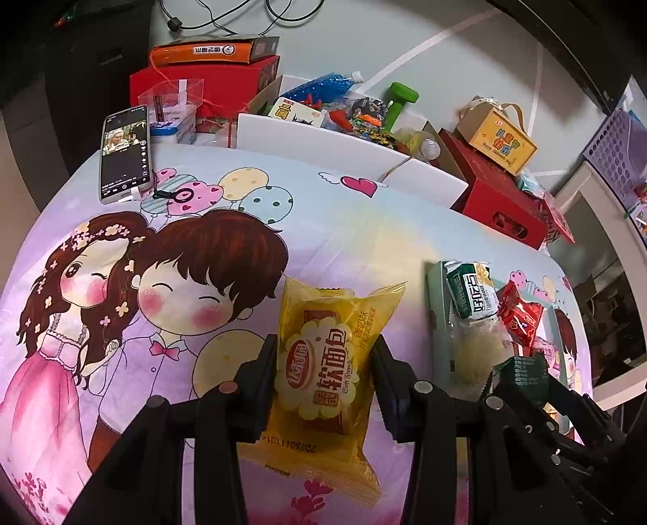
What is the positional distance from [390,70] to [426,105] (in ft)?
0.447

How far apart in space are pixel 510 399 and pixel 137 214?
0.364 metres

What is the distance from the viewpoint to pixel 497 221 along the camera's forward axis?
1.488ft

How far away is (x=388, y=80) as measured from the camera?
46.4 centimetres

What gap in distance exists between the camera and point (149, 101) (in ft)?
0.864

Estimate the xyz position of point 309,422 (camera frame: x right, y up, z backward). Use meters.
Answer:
(-0.005, -0.054, -0.081)

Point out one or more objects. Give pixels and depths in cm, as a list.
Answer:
- tray (436, 323): 23.3 cm
- yellow bread packet (327, 363): 8.9 cm
- tablecloth (344, 225): 28.0 cm

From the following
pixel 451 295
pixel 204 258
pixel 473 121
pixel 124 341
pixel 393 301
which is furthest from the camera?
pixel 473 121

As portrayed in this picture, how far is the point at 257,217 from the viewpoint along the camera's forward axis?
0.253m

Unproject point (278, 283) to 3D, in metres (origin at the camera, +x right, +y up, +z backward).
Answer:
(-0.039, -0.005, -0.222)

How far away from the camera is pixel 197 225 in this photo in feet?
0.746

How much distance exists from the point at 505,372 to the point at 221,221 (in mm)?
280

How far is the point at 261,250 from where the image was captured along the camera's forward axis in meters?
0.234

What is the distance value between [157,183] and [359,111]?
1.518 ft

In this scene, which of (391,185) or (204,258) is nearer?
(204,258)

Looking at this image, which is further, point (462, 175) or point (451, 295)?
point (462, 175)

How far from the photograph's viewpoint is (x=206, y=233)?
8.88 inches

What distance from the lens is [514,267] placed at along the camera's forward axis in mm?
356
